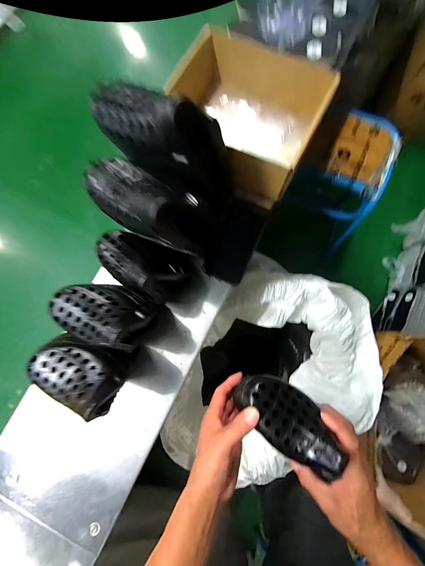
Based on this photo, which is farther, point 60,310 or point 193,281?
point 193,281

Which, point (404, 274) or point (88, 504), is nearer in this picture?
point (88, 504)

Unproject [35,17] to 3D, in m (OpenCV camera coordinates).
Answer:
(-0.438, -0.660, 0.612)

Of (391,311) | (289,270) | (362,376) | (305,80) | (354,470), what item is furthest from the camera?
(289,270)

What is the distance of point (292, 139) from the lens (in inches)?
19.97

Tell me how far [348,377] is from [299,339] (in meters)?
0.187

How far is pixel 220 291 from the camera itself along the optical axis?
0.457 metres

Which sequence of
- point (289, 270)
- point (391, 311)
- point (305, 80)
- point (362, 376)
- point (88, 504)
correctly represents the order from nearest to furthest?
point (88, 504)
point (305, 80)
point (362, 376)
point (391, 311)
point (289, 270)

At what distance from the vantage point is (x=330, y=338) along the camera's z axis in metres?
0.706

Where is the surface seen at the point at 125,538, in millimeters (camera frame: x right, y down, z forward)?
(-274, 804, 777)

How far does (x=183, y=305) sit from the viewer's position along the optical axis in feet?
1.483

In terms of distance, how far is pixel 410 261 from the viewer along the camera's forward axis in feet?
3.552

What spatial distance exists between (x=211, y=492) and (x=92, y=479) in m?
0.226

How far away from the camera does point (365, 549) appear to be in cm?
29.2

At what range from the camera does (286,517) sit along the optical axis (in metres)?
0.593

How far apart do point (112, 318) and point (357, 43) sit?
5.253 feet

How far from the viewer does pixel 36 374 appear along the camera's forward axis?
0.309 meters

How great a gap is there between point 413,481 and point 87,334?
3.699ft

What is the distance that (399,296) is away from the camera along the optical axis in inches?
40.73

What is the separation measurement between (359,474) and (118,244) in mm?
449

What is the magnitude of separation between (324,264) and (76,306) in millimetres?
1095

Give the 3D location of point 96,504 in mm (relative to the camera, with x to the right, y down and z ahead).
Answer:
(-183, 351, 391)
